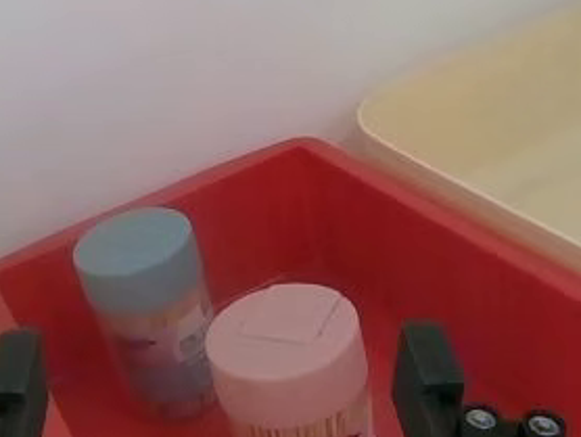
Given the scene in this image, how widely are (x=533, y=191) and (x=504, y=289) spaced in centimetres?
19.2

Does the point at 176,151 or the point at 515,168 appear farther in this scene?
the point at 515,168

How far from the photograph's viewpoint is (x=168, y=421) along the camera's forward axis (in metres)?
0.353

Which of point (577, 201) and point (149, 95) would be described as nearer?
point (149, 95)

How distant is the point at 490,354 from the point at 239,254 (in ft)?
0.459

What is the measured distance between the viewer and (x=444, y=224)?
0.331 metres

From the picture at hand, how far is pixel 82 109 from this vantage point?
0.377 meters

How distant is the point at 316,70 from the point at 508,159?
13.4 cm

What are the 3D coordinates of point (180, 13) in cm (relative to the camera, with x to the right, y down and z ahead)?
(-5.2, -9.6, 39.2)

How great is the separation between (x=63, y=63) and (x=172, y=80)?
55 mm

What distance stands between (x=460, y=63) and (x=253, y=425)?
285mm

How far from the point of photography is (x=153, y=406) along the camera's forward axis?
1.148ft

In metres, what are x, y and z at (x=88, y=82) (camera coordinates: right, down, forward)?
(-0.093, -0.063, 0.376)

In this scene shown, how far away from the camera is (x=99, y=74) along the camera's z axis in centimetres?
37.7

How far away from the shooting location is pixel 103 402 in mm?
369

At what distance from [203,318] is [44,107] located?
122mm

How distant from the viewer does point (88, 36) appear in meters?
0.371

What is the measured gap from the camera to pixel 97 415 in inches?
14.27

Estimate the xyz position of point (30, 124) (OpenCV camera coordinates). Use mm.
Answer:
(-118, -43, 366)

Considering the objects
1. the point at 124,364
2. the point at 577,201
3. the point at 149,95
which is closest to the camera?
the point at 124,364

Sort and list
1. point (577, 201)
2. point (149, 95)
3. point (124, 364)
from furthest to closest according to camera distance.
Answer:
point (577, 201) → point (149, 95) → point (124, 364)

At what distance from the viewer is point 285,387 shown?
0.238 m
